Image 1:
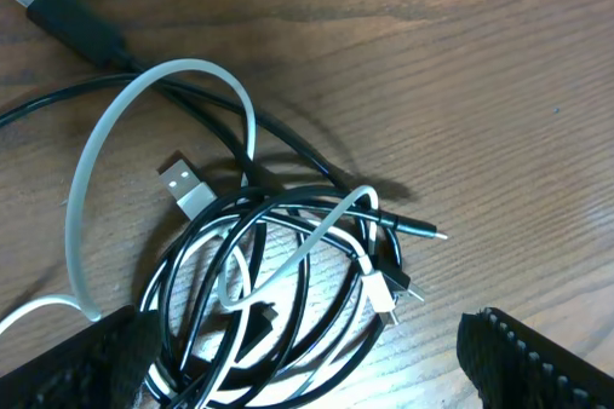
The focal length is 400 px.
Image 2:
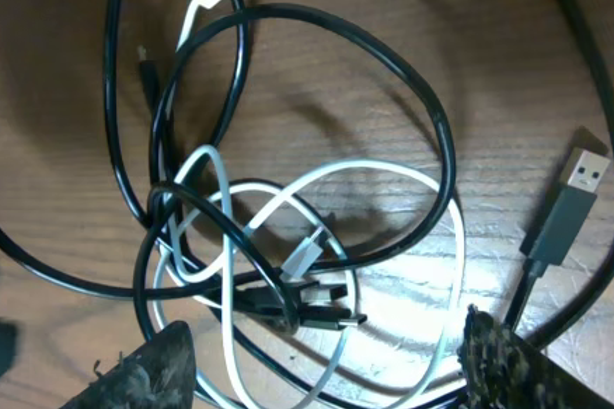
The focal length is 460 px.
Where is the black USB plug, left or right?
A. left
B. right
B.
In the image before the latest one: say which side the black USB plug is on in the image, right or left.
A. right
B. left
B.
